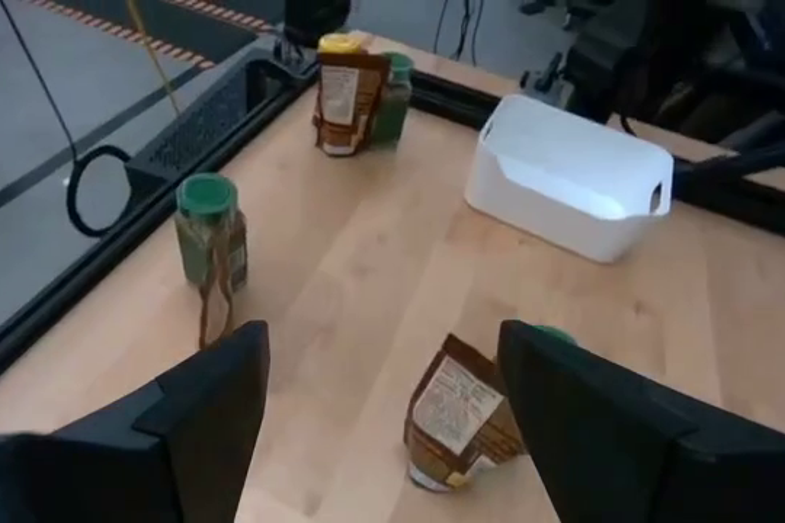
How far am I from the brown packet at (461, 436), measured at the fingertips? A rough figure will do. Answer: 21 centimetres.
What is the separation between the fingertips and the green-lidded jar at (207, 193)? A rough figure will do. Answer: 27 centimetres.
